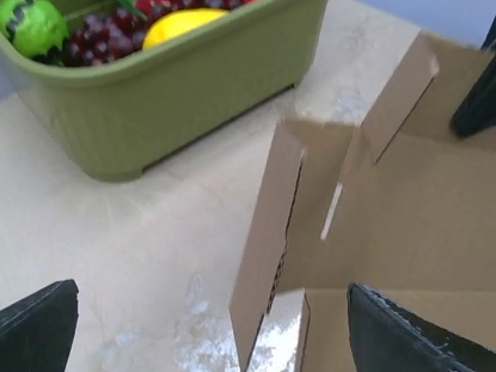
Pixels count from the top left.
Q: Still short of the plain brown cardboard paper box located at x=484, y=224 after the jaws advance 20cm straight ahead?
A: No.
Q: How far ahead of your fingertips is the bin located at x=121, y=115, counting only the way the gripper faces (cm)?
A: 27.1cm.
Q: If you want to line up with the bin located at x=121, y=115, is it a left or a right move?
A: Left.
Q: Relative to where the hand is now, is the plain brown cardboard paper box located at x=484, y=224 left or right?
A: Right.
